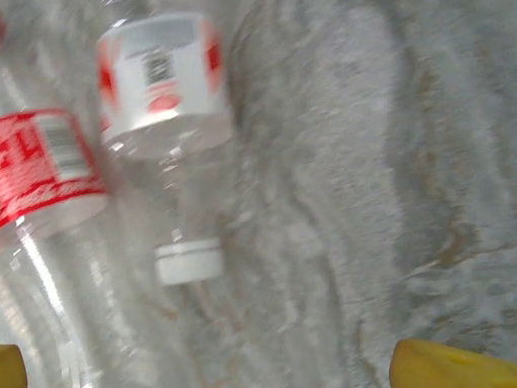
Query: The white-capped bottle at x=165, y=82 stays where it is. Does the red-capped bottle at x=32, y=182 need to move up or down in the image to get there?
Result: Up
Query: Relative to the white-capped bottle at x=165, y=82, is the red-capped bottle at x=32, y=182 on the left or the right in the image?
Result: Left
